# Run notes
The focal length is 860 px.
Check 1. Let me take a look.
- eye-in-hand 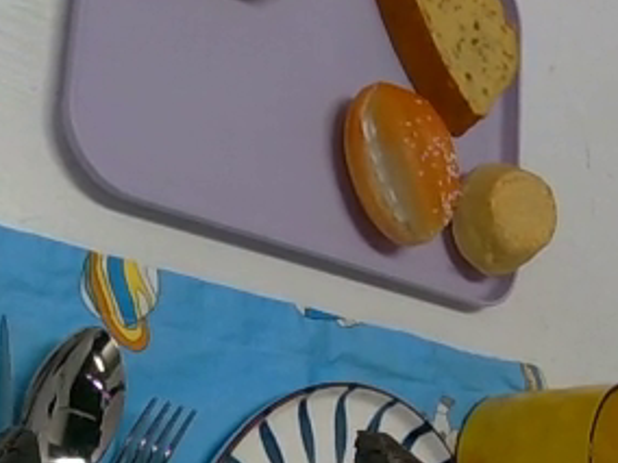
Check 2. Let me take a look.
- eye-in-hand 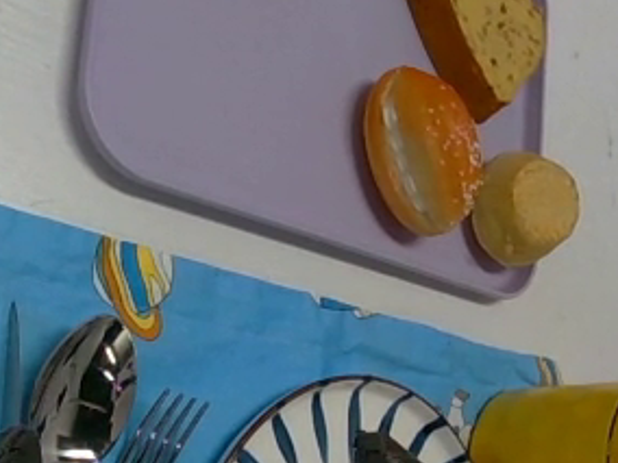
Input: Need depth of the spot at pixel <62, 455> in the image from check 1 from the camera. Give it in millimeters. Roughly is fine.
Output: about 304 mm
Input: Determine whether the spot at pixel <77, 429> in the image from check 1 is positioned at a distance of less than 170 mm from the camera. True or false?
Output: false
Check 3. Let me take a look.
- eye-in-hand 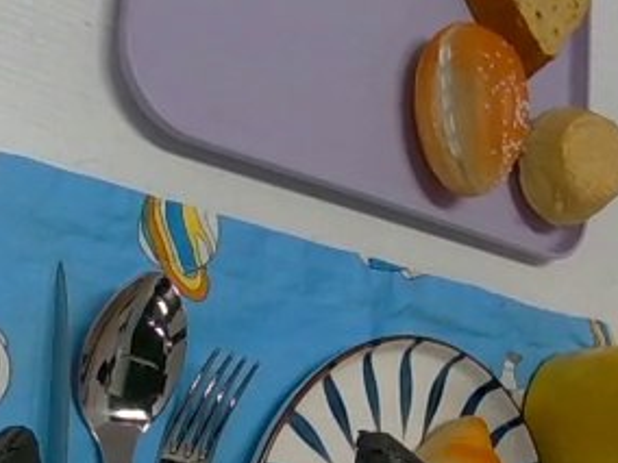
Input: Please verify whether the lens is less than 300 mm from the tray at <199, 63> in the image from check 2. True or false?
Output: false
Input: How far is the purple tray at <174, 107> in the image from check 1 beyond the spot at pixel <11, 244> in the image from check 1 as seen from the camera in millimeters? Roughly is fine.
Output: about 66 mm
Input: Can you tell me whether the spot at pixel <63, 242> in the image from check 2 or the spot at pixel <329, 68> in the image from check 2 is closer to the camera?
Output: the spot at pixel <63, 242> in the image from check 2
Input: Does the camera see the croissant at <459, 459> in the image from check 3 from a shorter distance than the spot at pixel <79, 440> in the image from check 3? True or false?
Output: false
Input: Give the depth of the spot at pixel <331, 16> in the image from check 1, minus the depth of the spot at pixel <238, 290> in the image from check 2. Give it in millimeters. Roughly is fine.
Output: 93 mm
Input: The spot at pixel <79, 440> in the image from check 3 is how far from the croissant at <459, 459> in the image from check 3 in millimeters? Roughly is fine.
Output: about 181 mm
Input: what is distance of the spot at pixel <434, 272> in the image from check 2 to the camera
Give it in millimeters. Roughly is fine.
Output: about 466 mm
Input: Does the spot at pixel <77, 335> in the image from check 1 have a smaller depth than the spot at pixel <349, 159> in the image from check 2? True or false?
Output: true
